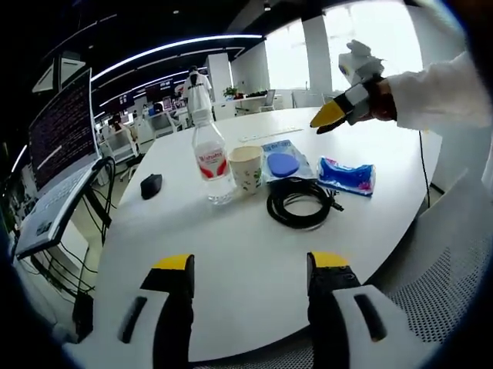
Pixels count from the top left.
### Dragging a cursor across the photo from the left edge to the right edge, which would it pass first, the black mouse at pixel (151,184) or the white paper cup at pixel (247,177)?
The black mouse.

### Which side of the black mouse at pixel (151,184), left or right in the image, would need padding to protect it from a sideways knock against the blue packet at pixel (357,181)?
Right.

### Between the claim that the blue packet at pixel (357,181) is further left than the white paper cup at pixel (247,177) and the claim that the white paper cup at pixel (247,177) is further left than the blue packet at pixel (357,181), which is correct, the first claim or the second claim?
The second claim.

